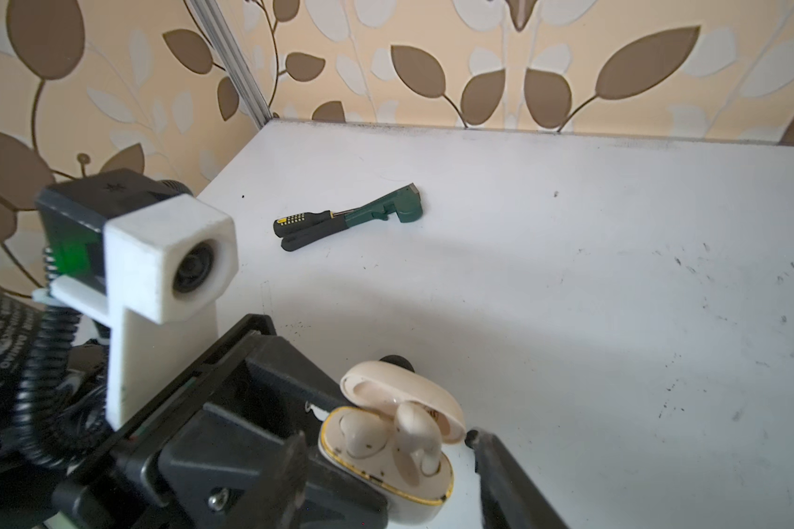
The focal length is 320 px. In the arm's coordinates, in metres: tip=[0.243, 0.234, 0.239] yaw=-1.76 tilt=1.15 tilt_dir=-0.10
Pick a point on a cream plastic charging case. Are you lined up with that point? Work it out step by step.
Cream plastic charging case: at (378, 386)
Spot straight below the gripper: (402, 469)
Error right in the image ≈ -0.008 m
Error up in the image ≈ 0.027 m
Image right, in the arm's axes = (cos(yaw), sin(yaw)) = (cos(-1.76), sin(-1.76)) = (-0.188, -0.982)
Image up, in the arm's axes = (-sin(yaw), cos(yaw)) = (0.982, -0.188)
Move = error right · image right + error up · image up = -0.008 · (-0.188, -0.982) + 0.027 · (0.982, -0.188) = (0.028, 0.003) m
Goal = tip + move = (0.243, 0.234) + (0.028, 0.003) = (0.271, 0.237) m
Distance to move = √(0.028² + 0.003²) = 0.028 m
Lined up (within 0.02 m)? 0.028 ≥ 0.02, so no
